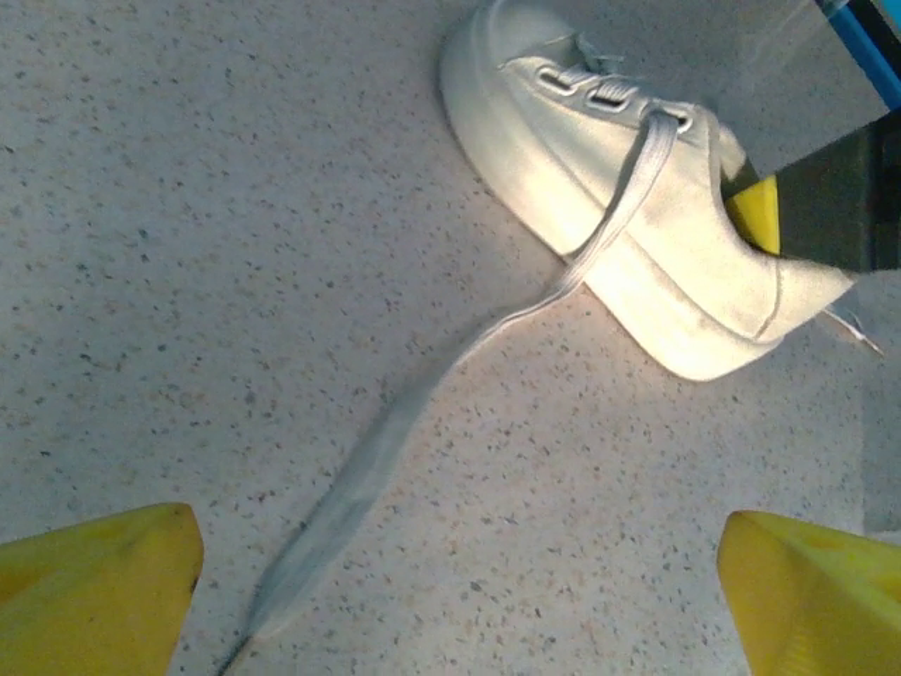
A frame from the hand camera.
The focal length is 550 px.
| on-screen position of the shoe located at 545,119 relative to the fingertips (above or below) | above |
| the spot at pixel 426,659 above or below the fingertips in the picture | below |
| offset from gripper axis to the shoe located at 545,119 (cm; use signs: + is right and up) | 4, 4 |
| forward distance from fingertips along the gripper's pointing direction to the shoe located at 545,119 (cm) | 24 |
